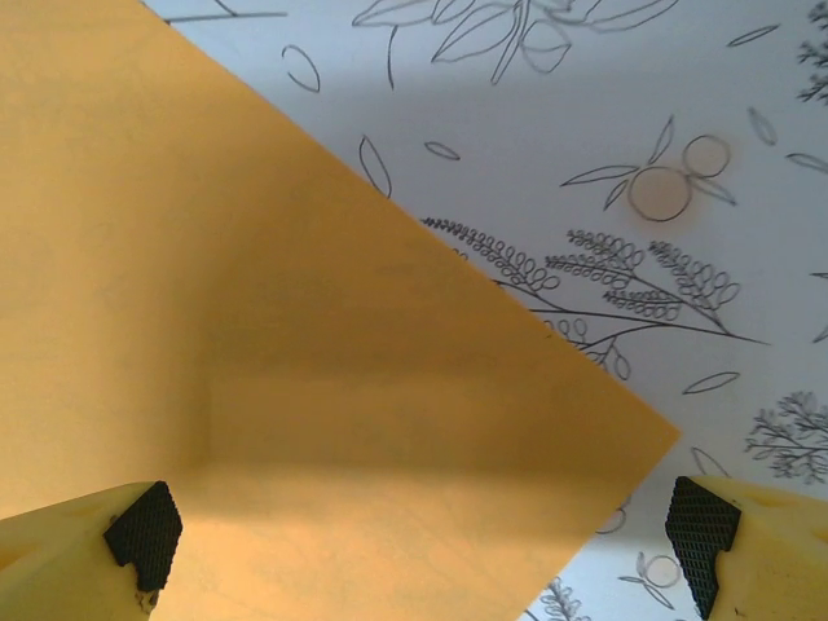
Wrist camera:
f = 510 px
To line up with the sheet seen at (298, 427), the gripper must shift left.
